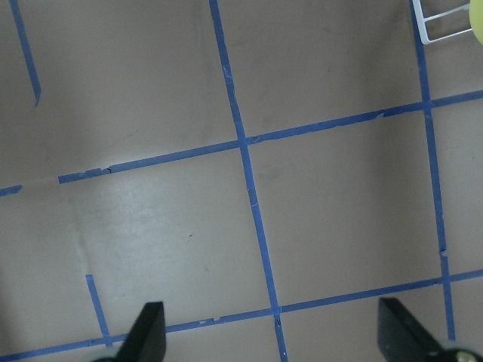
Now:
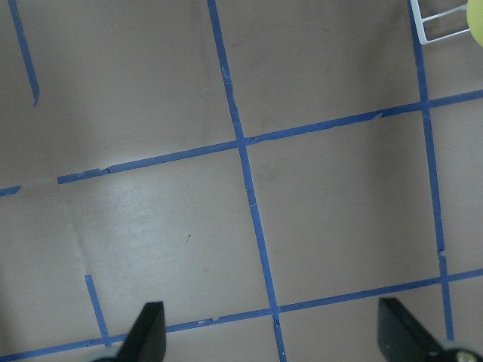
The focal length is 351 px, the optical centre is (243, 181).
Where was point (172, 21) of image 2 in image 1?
[173, 21]
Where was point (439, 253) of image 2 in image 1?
[441, 253]
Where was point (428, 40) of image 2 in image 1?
[430, 40]
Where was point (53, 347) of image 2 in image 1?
[54, 346]
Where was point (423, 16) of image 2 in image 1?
[425, 16]
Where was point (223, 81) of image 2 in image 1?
[225, 81]
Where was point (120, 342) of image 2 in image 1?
[120, 341]
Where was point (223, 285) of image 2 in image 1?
[224, 285]
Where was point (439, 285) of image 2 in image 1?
[441, 285]
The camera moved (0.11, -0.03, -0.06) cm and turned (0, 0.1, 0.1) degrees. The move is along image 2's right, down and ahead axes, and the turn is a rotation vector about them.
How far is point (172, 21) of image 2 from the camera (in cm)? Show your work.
In image 1: (173, 21)
Lens distortion: small
With the camera's turn undone = (173, 21) rotated by (0, -0.1, -0.1) degrees = (172, 21)
Shift in x = 172 - 172 = 0 px, too small to triangulate
Estimated depth: about 43.3 cm
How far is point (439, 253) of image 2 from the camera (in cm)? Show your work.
In image 1: (441, 253)
Lens distortion: small
With the camera's turn undone = (441, 253) rotated by (0, -0.1, -0.1) degrees = (440, 253)
Shift in x = 440 - 439 = 1 px, too small to triangulate
Estimated depth: about 47.7 cm
